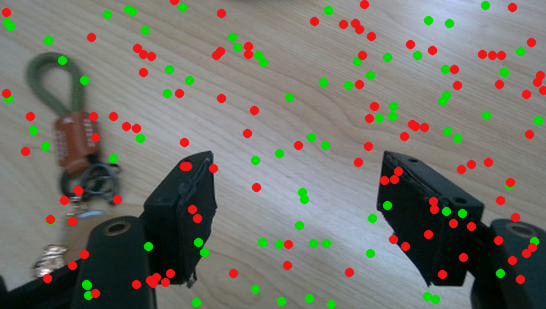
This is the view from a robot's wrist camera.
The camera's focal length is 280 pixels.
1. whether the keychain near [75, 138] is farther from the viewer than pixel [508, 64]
no
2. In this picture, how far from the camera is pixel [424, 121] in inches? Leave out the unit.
7.3
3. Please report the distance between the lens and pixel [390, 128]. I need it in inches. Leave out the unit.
7.2
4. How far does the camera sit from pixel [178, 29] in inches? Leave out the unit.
8.7
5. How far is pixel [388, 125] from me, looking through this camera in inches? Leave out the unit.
7.3
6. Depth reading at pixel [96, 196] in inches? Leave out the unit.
6.4
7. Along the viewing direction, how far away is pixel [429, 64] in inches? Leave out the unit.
8.0
